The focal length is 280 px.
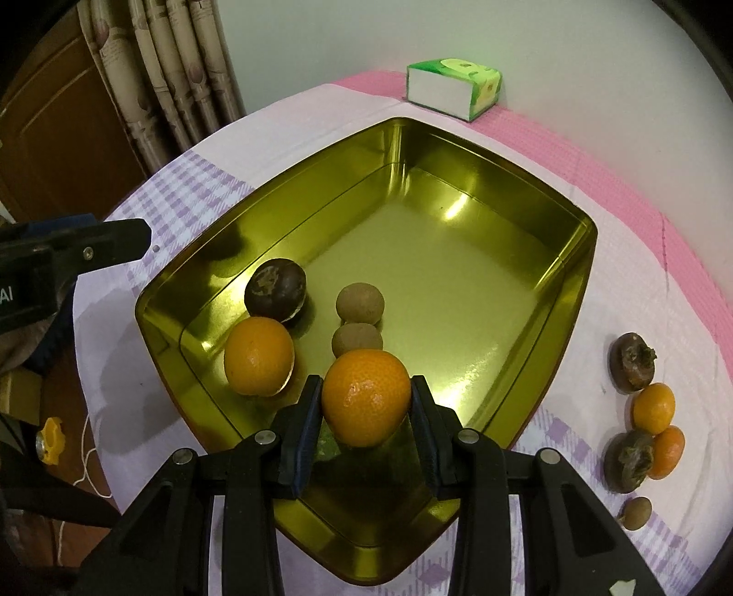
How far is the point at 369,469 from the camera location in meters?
0.122

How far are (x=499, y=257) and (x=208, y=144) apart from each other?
1.161 ft

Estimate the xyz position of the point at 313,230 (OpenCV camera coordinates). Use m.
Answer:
(-0.035, -0.056, 0.188)

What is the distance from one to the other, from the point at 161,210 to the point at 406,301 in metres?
0.256

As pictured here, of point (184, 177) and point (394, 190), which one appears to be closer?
point (394, 190)

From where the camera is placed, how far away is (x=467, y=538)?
0.042 meters

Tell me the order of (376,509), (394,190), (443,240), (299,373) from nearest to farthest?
1. (376,509)
2. (299,373)
3. (443,240)
4. (394,190)

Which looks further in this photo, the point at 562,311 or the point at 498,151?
the point at 498,151

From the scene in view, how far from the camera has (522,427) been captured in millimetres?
84

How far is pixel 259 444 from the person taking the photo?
73 mm

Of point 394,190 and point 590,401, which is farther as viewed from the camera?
point 394,190

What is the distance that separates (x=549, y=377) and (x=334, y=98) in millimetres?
412

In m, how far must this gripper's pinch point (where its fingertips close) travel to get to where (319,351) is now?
0.036

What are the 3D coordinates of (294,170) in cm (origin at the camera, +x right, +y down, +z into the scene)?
(-4.2, -8.6, 15.4)

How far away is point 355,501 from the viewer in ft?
0.374

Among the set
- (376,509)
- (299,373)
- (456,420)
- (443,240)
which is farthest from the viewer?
(443,240)

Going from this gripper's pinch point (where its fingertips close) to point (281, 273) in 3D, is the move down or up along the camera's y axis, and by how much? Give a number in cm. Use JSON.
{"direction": "up", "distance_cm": 5.6}

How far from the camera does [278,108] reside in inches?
12.13

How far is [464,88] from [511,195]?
192 millimetres

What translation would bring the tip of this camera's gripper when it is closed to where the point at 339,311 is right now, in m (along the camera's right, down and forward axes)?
(-0.014, -0.036, 0.017)

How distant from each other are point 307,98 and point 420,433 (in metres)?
0.434

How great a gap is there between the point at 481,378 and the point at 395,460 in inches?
2.46

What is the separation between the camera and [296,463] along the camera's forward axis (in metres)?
0.070

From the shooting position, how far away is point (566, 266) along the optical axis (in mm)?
165

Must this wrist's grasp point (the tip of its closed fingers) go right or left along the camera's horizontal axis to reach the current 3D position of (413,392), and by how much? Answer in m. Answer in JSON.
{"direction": "right", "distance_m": 0.018}

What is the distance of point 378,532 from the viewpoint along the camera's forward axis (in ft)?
0.347

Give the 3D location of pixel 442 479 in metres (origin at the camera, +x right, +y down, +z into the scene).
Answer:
(0.021, 0.045, 0.064)
